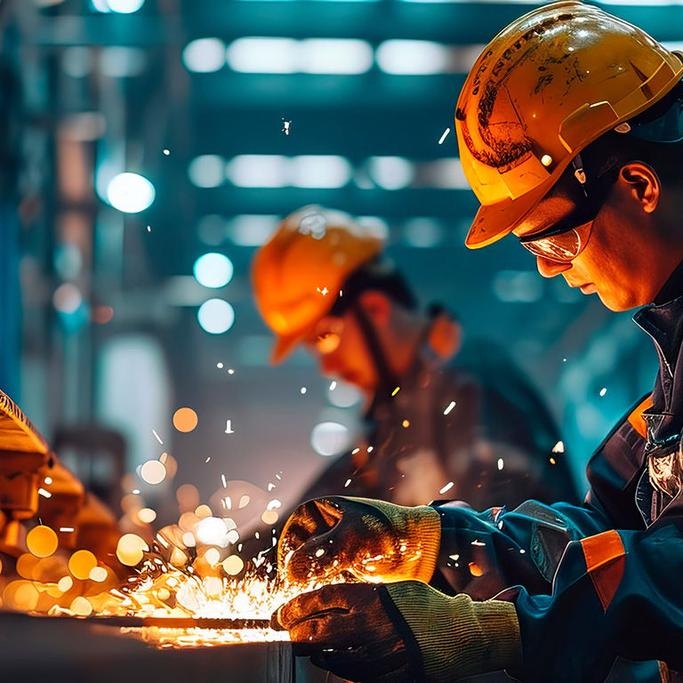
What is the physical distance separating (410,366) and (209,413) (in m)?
5.71

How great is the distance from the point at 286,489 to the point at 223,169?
441 centimetres

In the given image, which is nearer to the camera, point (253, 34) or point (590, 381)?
point (253, 34)

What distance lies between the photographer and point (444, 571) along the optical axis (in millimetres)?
1674

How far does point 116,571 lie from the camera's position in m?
3.47

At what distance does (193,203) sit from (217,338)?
1.84 metres

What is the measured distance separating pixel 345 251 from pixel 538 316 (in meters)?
5.90

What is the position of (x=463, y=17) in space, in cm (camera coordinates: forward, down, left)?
(722, -283, -107)

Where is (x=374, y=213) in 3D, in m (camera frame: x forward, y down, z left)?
(8.85, -1.37, -0.36)

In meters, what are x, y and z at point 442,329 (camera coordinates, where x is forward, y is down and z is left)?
(4.18, -0.06, -0.51)

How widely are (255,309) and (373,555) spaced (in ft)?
26.6

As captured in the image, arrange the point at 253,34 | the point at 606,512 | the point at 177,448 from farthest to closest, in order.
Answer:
1. the point at 177,448
2. the point at 253,34
3. the point at 606,512

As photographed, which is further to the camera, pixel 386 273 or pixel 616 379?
pixel 616 379

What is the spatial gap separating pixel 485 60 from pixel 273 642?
3.88 ft

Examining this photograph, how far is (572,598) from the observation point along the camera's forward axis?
1.22m

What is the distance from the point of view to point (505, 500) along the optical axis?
352cm

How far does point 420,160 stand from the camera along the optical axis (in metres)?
7.94

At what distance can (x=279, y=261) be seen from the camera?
4.71 m

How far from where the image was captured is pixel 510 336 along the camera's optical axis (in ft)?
33.4

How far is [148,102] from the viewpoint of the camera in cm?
770

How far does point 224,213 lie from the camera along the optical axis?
9023 millimetres

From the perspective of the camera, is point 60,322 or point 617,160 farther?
point 60,322

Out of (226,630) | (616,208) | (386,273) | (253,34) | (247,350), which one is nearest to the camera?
(226,630)
